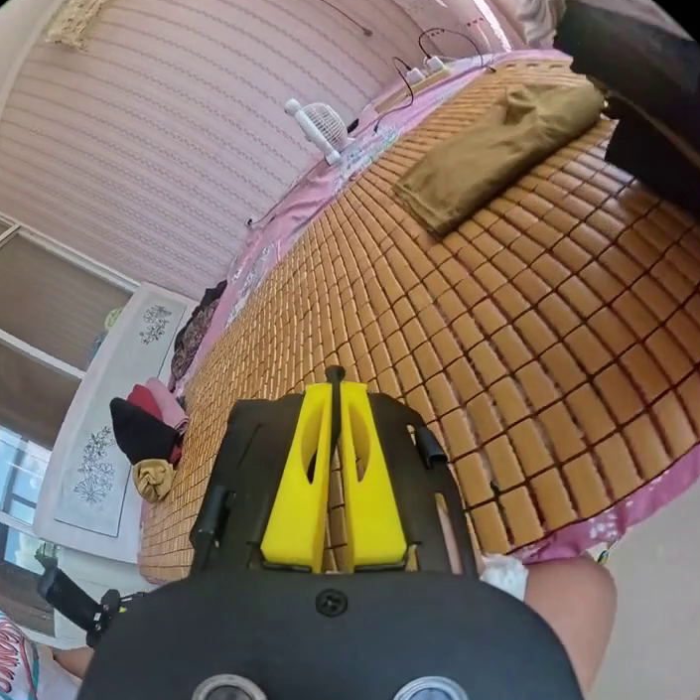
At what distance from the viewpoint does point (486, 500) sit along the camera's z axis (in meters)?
0.156

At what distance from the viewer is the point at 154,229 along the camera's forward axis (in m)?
1.459

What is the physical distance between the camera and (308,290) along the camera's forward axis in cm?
50.7

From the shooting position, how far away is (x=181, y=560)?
41.2 centimetres

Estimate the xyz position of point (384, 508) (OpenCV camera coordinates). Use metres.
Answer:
(0.009, 0.040, 0.063)

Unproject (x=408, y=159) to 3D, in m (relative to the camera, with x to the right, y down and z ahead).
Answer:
(0.116, -0.371, 0.472)

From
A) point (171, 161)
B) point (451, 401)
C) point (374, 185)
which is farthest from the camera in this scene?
point (171, 161)

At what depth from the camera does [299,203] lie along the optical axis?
38.13 inches

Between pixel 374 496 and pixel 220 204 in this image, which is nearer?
pixel 374 496

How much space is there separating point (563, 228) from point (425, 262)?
151mm

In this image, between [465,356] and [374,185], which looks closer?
[465,356]

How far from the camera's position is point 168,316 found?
1621mm

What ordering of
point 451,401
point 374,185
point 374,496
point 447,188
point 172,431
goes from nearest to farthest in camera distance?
1. point 374,496
2. point 451,401
3. point 447,188
4. point 374,185
5. point 172,431

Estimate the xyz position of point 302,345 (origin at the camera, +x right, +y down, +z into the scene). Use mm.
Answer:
(-74, -8, 429)

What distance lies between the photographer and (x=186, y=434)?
2.394 feet

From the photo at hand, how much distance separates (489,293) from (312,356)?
0.798ft

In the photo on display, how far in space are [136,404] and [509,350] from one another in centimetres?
97.4

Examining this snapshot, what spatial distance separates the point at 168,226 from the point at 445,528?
6.665ft

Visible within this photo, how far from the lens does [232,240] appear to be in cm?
165.6

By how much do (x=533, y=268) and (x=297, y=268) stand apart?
0.500 meters

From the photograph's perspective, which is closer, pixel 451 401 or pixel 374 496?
pixel 374 496

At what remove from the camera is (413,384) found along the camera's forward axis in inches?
9.64

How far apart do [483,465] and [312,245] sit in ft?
1.890
